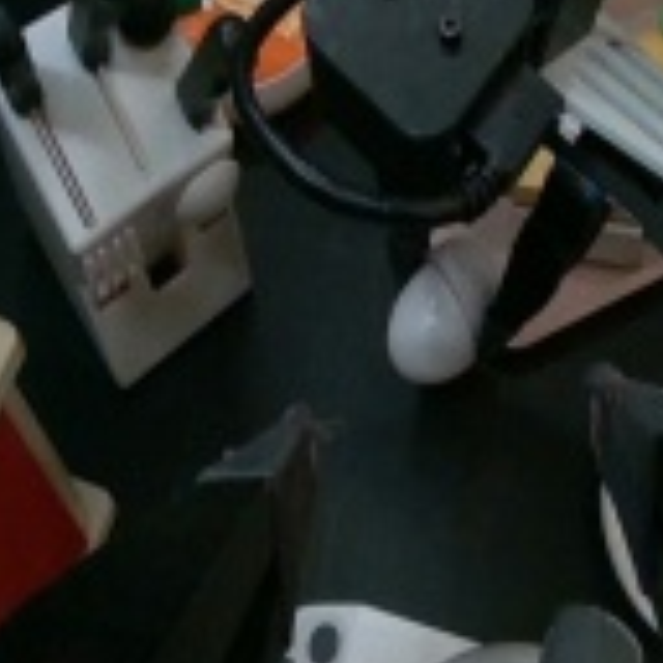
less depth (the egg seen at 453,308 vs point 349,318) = egg seen at 453,308
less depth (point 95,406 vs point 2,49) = point 2,49
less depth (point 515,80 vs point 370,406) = point 515,80
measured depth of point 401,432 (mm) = 407
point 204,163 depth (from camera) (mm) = 365
